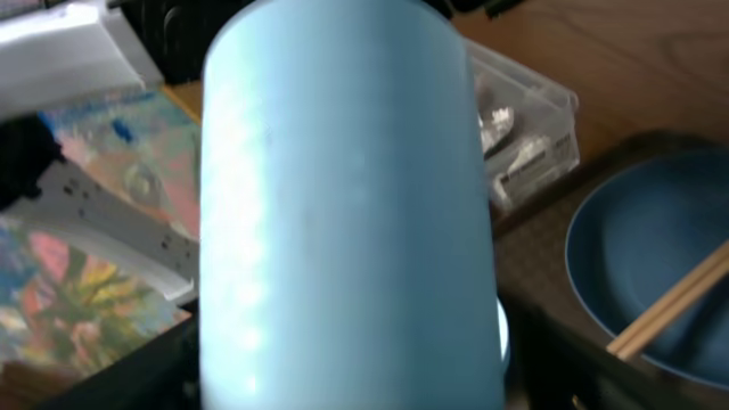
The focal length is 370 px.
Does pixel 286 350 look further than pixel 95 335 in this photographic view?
No

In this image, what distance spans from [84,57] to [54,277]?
3.868 ft

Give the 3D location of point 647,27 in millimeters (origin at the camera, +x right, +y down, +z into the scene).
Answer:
(396, -243, 506)

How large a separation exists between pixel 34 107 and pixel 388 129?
31.5 cm

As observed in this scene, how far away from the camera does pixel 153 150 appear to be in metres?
0.941

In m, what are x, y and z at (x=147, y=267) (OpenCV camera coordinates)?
(-0.233, 0.070, 0.400)

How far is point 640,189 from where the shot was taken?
34.8 cm

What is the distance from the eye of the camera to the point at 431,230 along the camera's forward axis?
0.072 meters

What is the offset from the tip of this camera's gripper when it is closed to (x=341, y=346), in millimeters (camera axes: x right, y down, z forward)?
(-3, -10, -31)

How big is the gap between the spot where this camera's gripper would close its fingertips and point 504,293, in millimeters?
348

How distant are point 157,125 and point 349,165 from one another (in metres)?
0.994

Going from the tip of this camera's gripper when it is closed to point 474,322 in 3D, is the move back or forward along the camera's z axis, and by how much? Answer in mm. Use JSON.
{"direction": "back", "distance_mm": 20}

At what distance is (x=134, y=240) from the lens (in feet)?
1.276

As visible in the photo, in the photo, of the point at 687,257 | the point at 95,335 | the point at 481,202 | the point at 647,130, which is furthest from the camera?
the point at 95,335

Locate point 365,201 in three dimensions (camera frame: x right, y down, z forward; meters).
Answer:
(0.001, 0.000, 0.069)

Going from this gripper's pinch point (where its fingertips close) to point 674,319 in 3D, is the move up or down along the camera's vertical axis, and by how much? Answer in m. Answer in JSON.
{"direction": "down", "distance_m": 0.051}

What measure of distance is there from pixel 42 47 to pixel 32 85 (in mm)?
38

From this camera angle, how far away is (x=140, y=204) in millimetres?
1015

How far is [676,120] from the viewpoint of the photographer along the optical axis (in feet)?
1.327

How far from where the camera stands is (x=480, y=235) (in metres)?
0.083

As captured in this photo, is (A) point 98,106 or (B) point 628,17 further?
(A) point 98,106

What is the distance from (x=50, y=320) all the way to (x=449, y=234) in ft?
5.198

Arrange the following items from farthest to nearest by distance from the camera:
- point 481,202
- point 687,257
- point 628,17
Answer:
point 628,17 → point 687,257 → point 481,202

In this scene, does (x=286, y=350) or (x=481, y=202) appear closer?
(x=286, y=350)

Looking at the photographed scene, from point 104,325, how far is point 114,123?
78.4 centimetres

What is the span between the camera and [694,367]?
271mm

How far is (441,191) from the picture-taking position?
0.075 m
